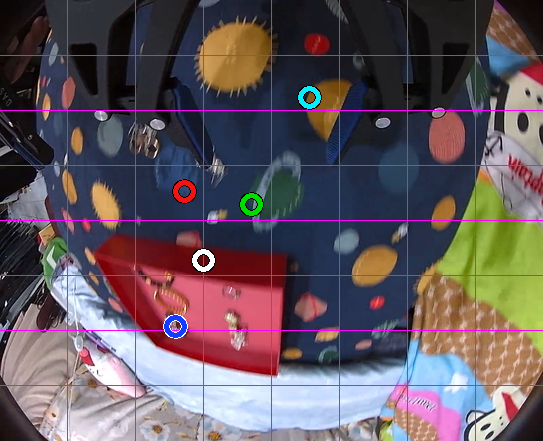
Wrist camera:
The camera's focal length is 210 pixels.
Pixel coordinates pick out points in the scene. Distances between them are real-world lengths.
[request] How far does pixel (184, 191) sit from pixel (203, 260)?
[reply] The distance is about 6.9 centimetres.
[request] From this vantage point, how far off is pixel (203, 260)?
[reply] Estimated at 19.2 centimetres.
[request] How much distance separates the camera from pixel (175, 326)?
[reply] The camera is 30.4 centimetres from pixel (175, 326).
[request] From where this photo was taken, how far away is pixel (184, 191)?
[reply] The depth is 18.7 centimetres.
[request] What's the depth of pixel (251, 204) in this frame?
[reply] Roughly 18.3 centimetres from the viewpoint.
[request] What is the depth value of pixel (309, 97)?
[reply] It's about 13.4 centimetres away.
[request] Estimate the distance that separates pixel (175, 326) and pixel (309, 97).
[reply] Looks like 37.9 centimetres.
